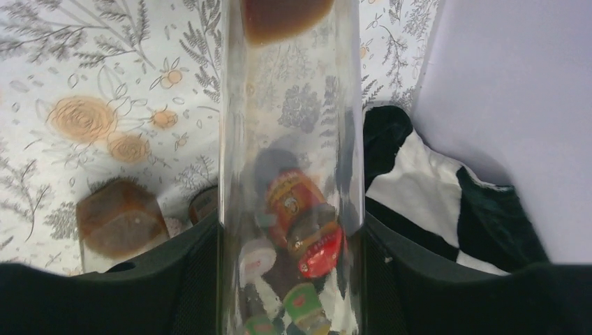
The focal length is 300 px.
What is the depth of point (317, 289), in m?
0.10
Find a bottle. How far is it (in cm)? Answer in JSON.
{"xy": [122, 226], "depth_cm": 23.8}
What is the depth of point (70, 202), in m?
0.25
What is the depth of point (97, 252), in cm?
24.1
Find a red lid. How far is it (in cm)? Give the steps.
Position in the image: (317, 262)
Edges: (315, 242), (334, 268)
Apparent span = √((334 − 315)² + (268 − 242)²) = 32 px
Real span ≈ 1.2 cm
Depth = focal length × real span ÷ apparent span = 300 × 1.2 ÷ 32 = 11.2 cm
